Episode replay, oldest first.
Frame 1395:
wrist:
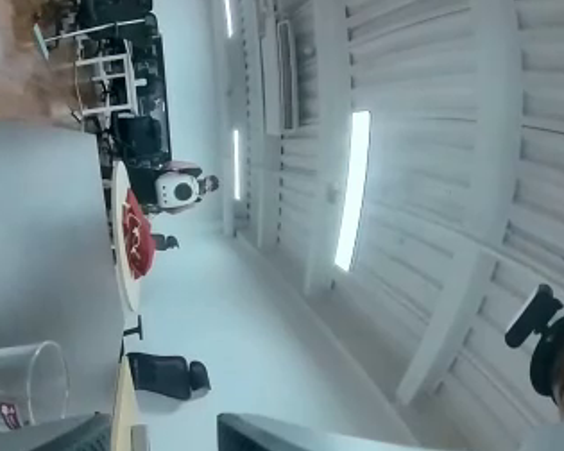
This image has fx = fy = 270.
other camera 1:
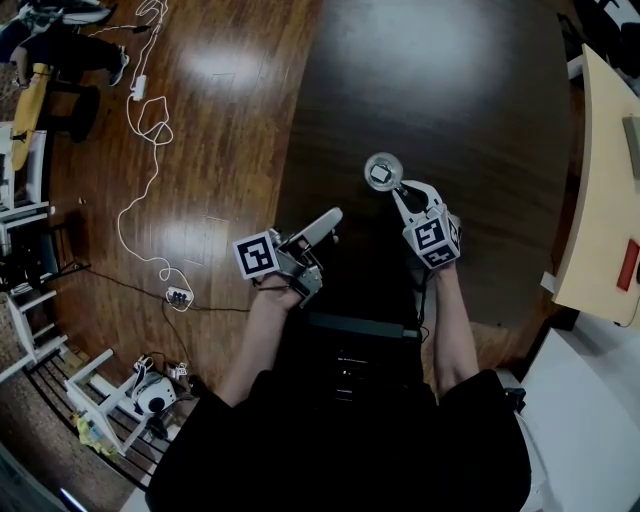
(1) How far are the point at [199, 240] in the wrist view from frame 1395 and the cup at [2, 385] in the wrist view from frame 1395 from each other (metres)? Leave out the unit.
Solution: 5.87
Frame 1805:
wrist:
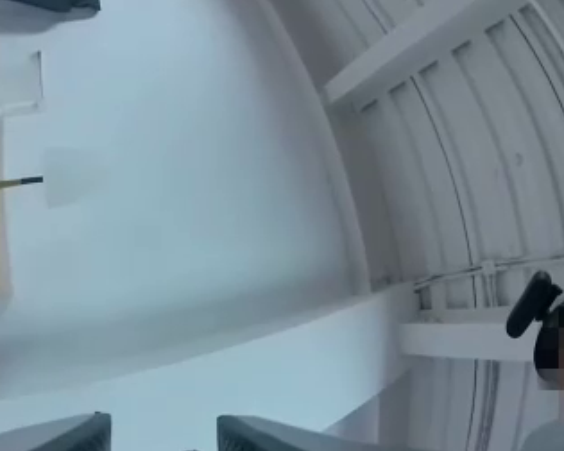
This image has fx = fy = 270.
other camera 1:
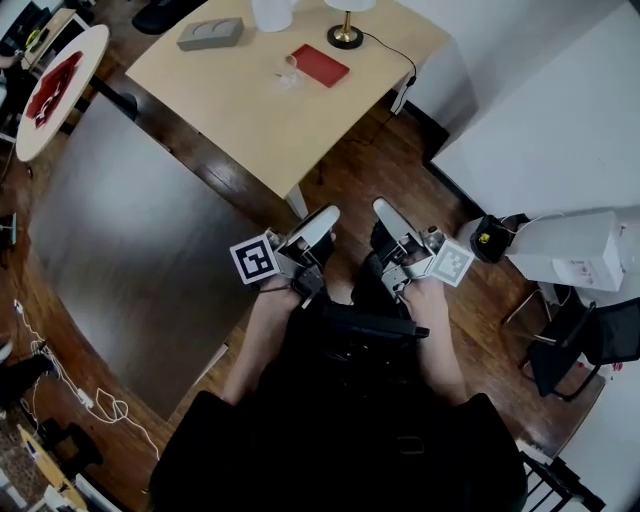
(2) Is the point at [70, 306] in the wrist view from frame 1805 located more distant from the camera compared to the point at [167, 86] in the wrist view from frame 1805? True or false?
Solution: False.
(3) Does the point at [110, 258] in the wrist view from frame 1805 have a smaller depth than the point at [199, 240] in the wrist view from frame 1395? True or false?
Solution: True.
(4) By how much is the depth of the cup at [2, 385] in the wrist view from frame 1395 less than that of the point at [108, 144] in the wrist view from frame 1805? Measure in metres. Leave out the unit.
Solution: 1.00
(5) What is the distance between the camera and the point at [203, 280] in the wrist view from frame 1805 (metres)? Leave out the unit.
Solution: 1.24
